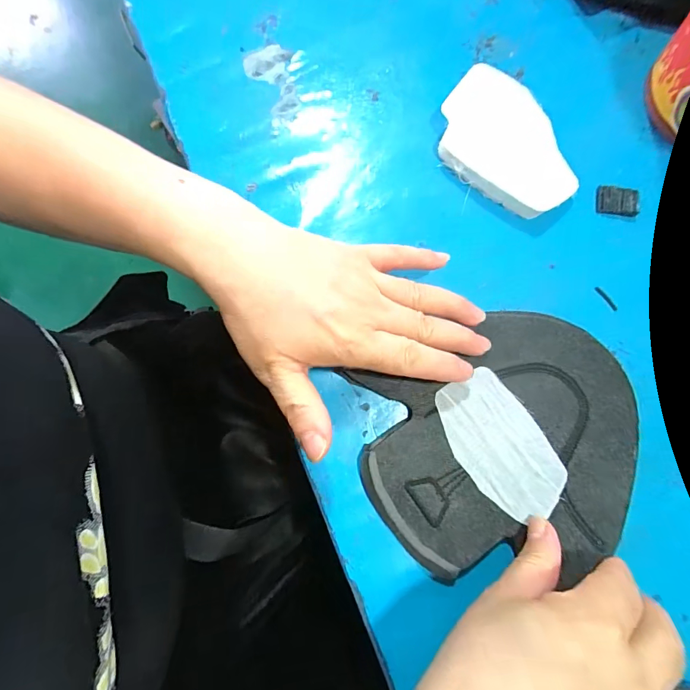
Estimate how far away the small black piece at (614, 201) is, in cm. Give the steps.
Opposite edges: (595, 201), (639, 201)
True size ≈ 3.1 cm
Apparent size = 639 − 595 = 44 px
Focal length ≈ 400 px
Distance = focal length × true size ÷ apparent size = 400 × 3.1 ÷ 44 = 28.2 cm
